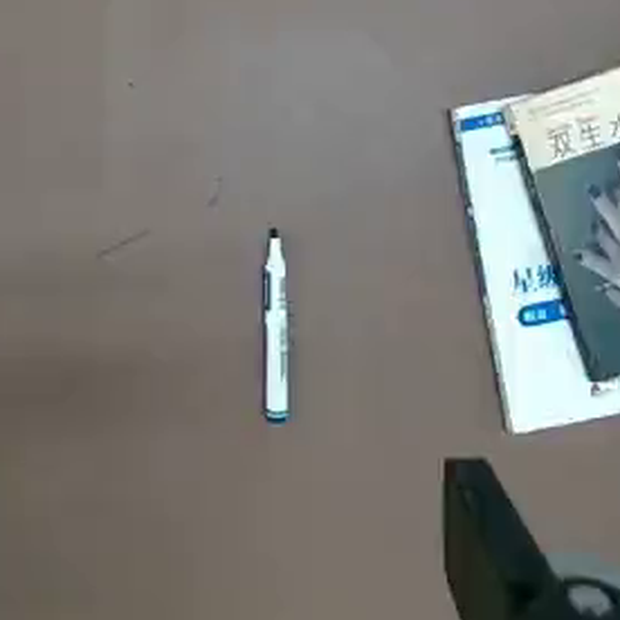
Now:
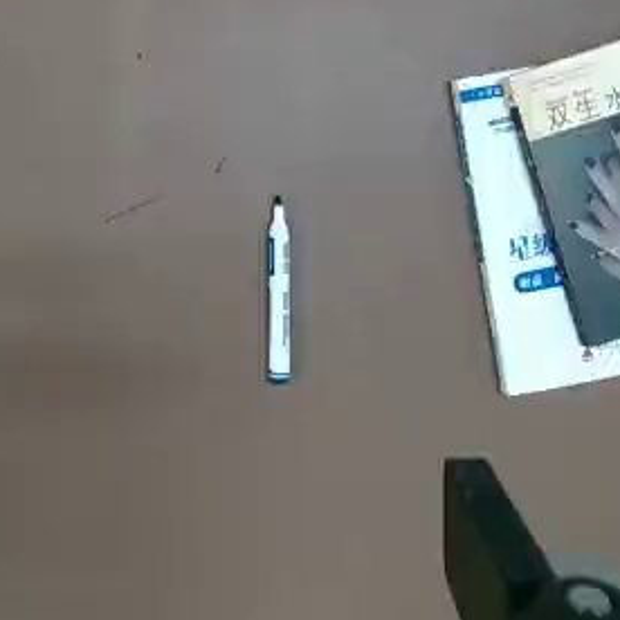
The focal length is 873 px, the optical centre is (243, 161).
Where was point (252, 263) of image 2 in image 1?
[249, 298]
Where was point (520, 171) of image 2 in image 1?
[522, 201]
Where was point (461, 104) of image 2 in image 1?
[461, 133]
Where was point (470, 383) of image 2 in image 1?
[474, 419]
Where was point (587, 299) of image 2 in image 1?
[593, 333]
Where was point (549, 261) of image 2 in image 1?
[553, 294]
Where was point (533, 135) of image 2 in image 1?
[535, 164]
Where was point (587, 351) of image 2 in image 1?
[595, 386]
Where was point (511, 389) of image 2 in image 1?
[516, 426]
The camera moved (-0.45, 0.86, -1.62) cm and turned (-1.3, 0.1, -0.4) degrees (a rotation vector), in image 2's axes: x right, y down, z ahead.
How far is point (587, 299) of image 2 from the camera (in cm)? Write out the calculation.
Same point in image 1: (593, 333)
Lens distortion: small
Without the rotation = (593, 333) rotated by (1.3, -0.1, 0.4) degrees = (589, 315)
Disparity in y = 315 - 299 = 16 px
Pixels from centre = 315 - 161 = 154 px
Depth = (focal length × move down - pixels from centre × move ahead) / disparity = (873 × 0.86 - 154 × (-1.62)) / 16 = (750.78 - (-249.48)) / 16 = 1000.26 / 16 = 62.5 cm
